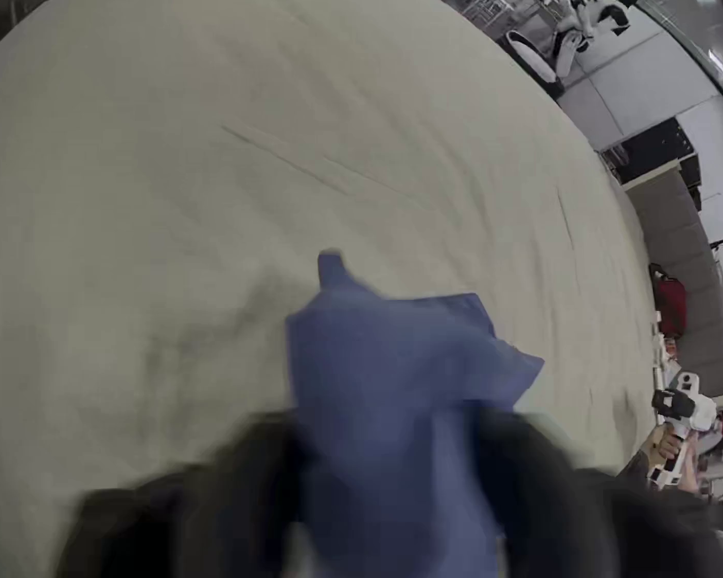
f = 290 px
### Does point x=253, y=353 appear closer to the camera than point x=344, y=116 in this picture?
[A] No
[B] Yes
B

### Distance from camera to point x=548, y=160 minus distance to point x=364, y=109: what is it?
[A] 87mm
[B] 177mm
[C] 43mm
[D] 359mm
B

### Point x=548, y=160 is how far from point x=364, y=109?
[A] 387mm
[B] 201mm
A

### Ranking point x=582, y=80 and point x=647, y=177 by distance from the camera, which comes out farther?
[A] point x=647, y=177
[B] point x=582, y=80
B

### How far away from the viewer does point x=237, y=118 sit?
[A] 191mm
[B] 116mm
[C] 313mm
A

